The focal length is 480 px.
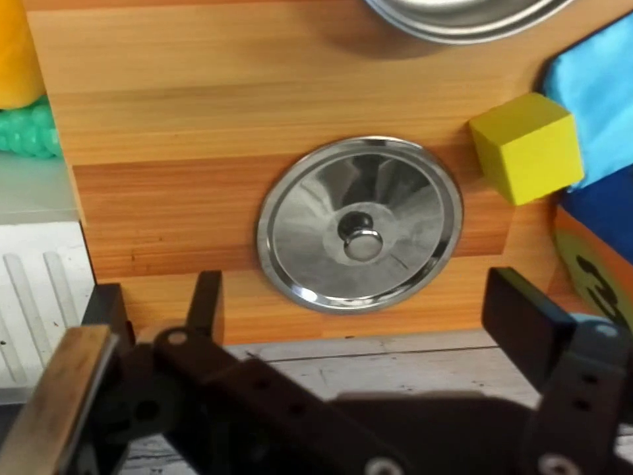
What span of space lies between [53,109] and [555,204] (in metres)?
0.22

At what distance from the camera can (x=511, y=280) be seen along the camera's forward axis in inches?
5.99

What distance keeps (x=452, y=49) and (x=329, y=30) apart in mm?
48

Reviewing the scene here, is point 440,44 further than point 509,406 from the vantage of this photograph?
Yes

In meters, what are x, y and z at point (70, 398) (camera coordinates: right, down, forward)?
(-0.046, 0.030, 0.088)

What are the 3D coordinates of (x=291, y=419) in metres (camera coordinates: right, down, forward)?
(-0.004, 0.030, 0.080)

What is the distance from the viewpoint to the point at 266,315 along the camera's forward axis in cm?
24.6

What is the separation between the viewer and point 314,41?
0.592 feet

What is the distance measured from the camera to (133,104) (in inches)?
7.21

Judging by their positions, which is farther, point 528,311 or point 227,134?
point 227,134

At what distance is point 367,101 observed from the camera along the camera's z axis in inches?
7.70

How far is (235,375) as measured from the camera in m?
0.09

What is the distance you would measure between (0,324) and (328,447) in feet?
0.72

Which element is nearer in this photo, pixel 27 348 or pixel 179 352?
pixel 179 352

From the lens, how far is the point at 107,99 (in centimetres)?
18.1

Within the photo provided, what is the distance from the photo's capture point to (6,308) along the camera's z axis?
22.2 centimetres

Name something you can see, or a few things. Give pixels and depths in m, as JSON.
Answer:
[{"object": "lid", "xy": [359, 224], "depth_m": 0.220}, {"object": "yellow block", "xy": [527, 148], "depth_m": 0.187}, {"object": "table", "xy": [169, 212], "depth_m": 0.208}, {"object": "blue cloth", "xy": [627, 100], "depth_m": 0.204}, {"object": "pot", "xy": [469, 24], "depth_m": 0.174}]
